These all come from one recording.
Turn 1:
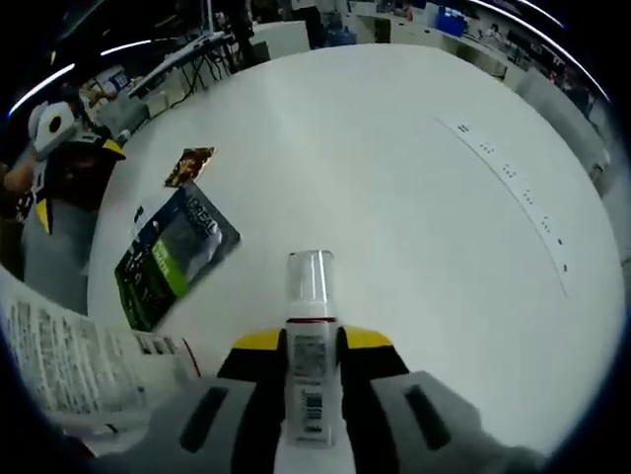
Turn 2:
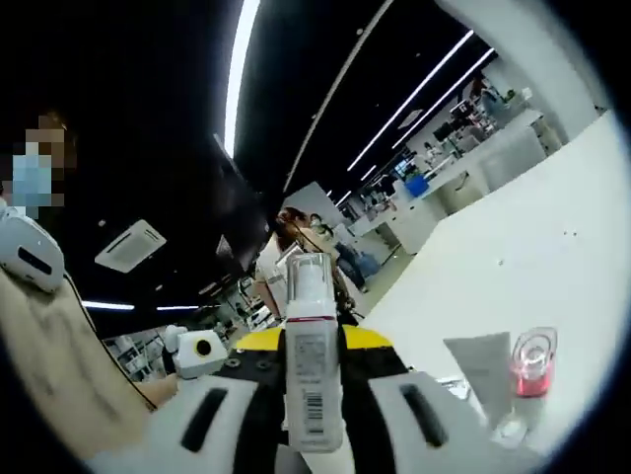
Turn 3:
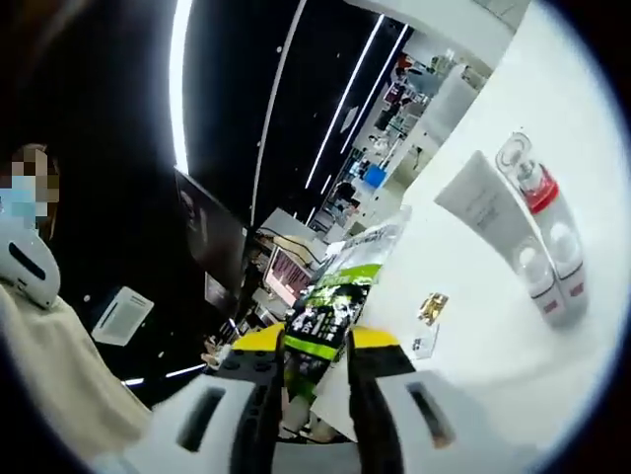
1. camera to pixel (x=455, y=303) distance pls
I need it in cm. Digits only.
27.9
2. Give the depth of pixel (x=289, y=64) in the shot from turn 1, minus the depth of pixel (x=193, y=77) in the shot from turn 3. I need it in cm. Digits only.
-91.2
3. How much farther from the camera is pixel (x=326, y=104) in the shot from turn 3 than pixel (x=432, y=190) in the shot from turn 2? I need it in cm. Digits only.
154.2
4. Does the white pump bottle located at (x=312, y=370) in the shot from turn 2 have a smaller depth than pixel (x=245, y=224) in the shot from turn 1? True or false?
true
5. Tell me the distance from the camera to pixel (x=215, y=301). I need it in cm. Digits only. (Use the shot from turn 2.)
495.4
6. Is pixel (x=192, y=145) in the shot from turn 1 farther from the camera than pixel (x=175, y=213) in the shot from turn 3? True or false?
false
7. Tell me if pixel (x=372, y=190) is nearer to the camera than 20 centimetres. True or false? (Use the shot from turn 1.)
true
